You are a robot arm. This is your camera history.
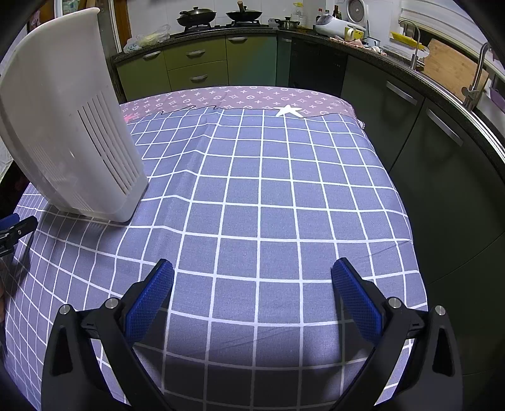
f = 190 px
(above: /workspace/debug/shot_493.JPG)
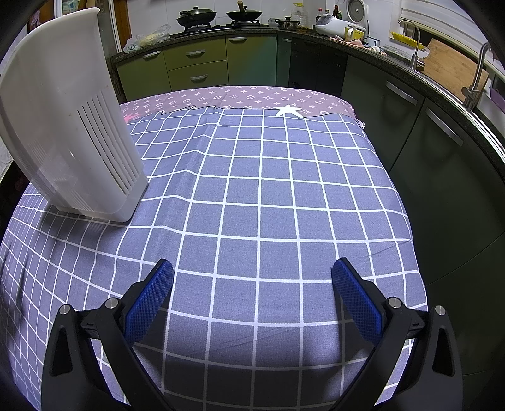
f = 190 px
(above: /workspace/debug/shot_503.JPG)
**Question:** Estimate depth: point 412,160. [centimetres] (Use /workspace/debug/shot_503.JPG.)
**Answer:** about 43.0 cm

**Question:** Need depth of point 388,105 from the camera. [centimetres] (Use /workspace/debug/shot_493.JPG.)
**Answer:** about 45.3 cm

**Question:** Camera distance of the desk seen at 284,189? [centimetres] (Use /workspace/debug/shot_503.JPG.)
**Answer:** about 15.2 cm

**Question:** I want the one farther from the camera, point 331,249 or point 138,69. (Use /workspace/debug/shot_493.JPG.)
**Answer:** point 138,69

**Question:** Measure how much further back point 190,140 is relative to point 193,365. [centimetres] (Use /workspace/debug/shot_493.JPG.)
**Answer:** about 11.4 cm

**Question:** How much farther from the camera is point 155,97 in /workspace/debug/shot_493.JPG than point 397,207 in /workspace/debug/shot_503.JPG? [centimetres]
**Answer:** 15.6 cm

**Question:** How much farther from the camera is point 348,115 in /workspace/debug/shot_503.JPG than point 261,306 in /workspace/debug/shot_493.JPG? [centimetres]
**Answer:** 13.0 cm

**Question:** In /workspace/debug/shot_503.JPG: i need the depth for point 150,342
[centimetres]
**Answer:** about 8.6 cm

